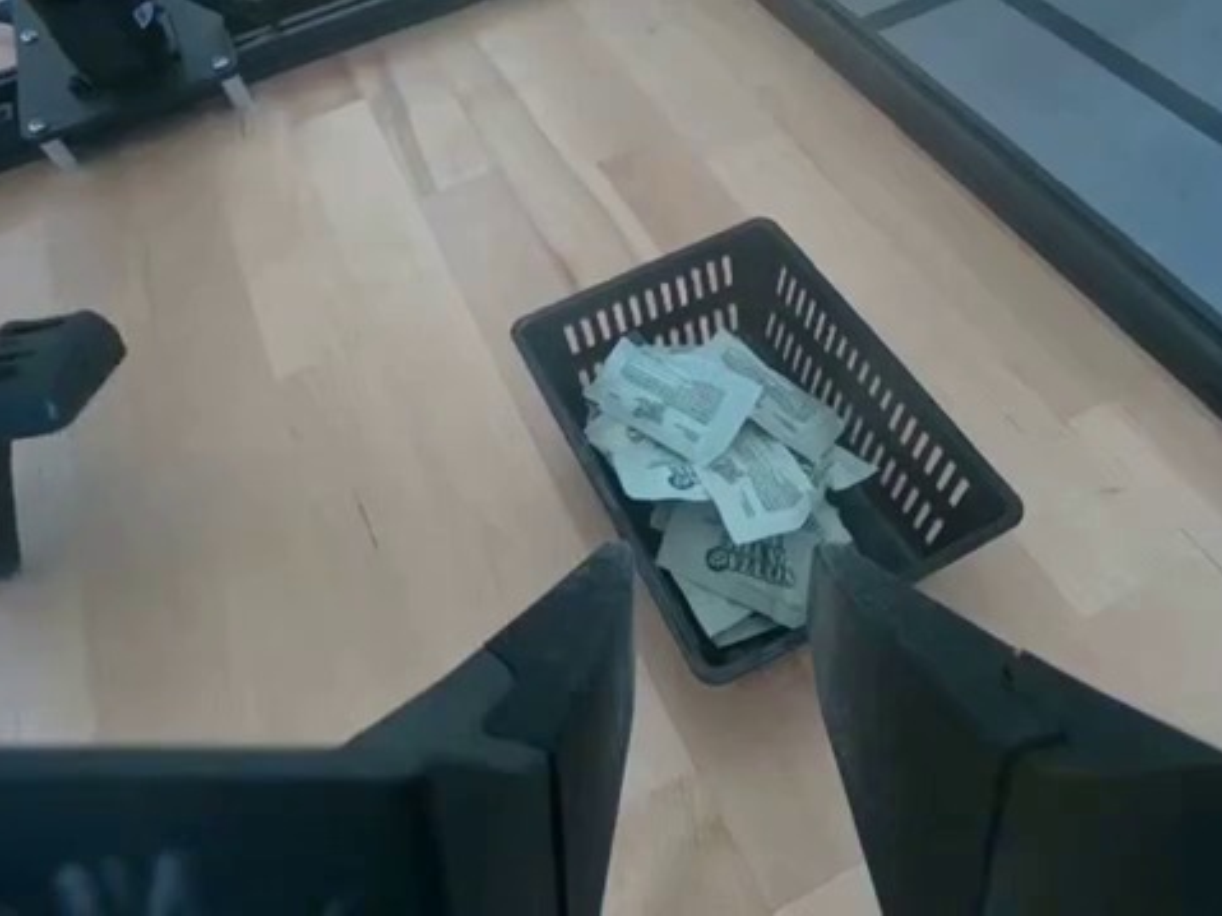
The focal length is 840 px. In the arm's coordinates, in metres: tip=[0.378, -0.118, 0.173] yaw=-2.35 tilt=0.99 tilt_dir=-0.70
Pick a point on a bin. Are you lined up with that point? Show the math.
Bin: at (758, 437)
Going straight down, the gripper lands at: (750, 862)
Error right in the image ≈ 0.013 m
Error up in the image ≈ 0.129 m
Image right, in the arm's axes = (cos(yaw), sin(yaw)) = (cos(-2.35), sin(-2.35)) = (-0.703, -0.711)
Image up, in the arm's axes = (-sin(yaw), cos(yaw)) = (0.711, -0.703)
Move = error right × image right + error up × image up = 0.013 × (-0.703, -0.711) + 0.129 × (0.711, -0.703) = (0.083, -0.100) m
Goal = tip + move = (0.378, -0.118) + (0.083, -0.100) = (0.461, -0.218) m
Length of the move = √(0.083² + (-0.100)²) = 0.130 m
Lined up (within 0.02 m)? 0.130 ≥ 0.02, so no
